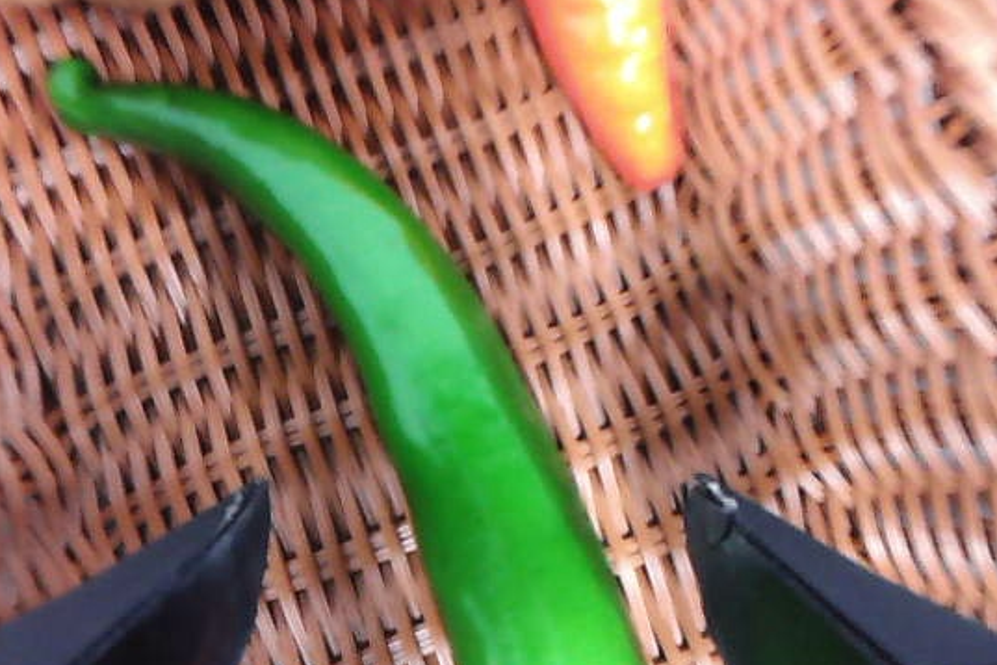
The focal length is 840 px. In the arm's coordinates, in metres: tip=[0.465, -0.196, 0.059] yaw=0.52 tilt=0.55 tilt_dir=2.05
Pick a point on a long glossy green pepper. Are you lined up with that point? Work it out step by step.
Long glossy green pepper: pixel (452, 428)
Going straight down, the gripper lands at: (481, 506)
Error right in the picture ≈ -0.004 m
Error up in the picture ≈ 0.013 m
Picture right, in the arm's axes = (cos(yaw), sin(yaw)) = (cos(0.52), sin(0.52)) = (0.868, 0.497)
Picture up, in the arm's axes = (-sin(yaw), cos(yaw)) = (-0.497, 0.868)
Move = error right · picture right + error up · picture up = -0.004 · (0.868, 0.497) + 0.013 · (-0.497, 0.868) = (-0.010, 0.009) m
Goal = tip + move = (0.465, -0.196) + (-0.010, 0.009) = (0.455, -0.187) m
Distance to move = √((-0.010)² + 0.009²) = 0.013 m
Lined up (within 0.02 m)? 0.013 < 0.02, so yes
